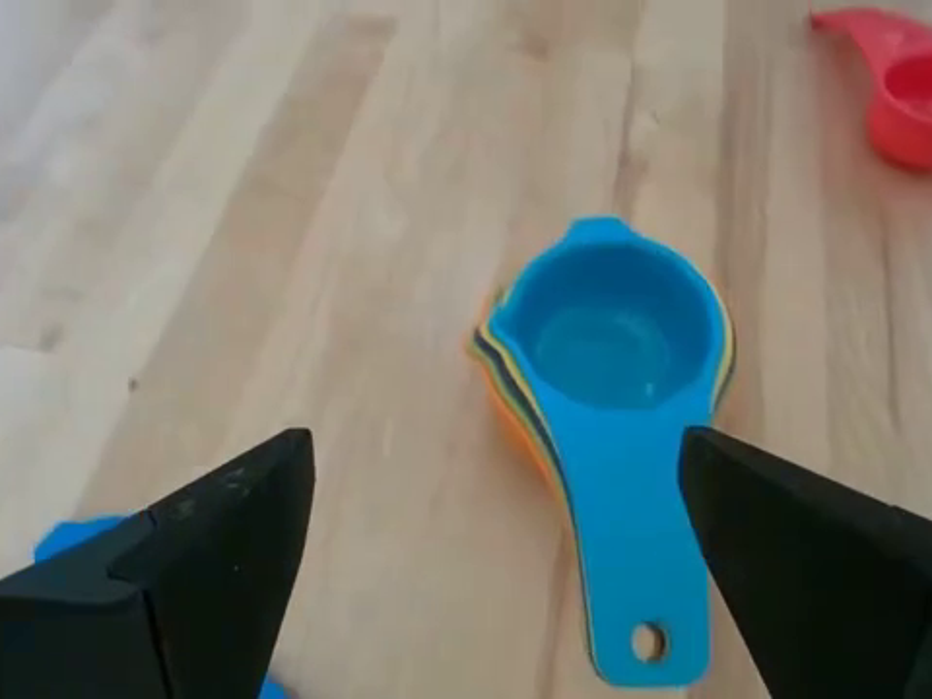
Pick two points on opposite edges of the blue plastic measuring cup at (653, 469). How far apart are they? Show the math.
Physical span ≈ 13.2 cm
Edges: (576, 221), (708, 646)
Span in the image = √((708 − 576)² + (646 − 221)²) = 445 px
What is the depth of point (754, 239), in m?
0.279
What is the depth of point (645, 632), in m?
0.161
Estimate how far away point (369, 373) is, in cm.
26.3
